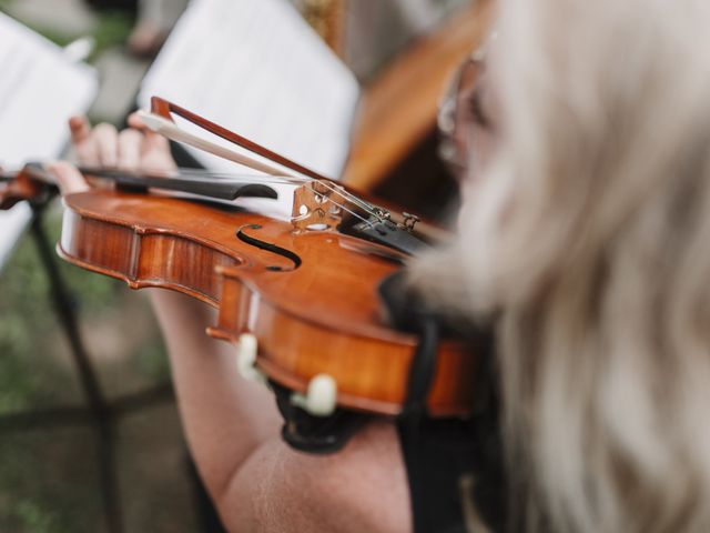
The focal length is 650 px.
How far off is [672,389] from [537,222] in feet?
0.42

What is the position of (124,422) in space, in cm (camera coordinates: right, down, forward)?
(-45, 30, 127)

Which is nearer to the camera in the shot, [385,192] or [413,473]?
[413,473]

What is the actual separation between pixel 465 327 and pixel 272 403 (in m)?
0.34

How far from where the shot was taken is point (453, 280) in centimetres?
39

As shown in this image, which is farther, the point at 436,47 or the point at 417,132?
the point at 436,47

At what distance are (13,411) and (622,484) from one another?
1149mm

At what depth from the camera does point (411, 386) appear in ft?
1.28

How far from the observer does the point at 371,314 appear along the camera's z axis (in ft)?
1.36

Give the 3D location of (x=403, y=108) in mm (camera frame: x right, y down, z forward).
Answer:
(112, -367, 1508)

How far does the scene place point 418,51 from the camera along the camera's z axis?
191 centimetres

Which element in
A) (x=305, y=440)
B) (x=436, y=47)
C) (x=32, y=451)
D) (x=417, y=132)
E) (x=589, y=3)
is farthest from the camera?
(x=436, y=47)

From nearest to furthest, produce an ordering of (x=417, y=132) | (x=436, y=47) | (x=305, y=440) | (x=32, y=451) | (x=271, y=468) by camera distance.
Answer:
(x=305, y=440) → (x=271, y=468) → (x=32, y=451) → (x=417, y=132) → (x=436, y=47)

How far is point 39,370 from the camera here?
1.28 meters

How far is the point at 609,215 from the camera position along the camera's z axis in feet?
1.16

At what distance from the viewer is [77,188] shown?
28.0 inches

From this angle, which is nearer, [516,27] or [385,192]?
[516,27]

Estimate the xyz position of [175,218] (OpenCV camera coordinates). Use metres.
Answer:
(-0.17, -0.05, 0.62)

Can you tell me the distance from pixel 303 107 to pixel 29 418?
0.68 m

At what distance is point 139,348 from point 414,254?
37.6 inches

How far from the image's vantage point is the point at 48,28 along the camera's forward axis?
171 cm

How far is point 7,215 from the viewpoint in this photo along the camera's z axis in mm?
801

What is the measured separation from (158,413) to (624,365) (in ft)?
3.60
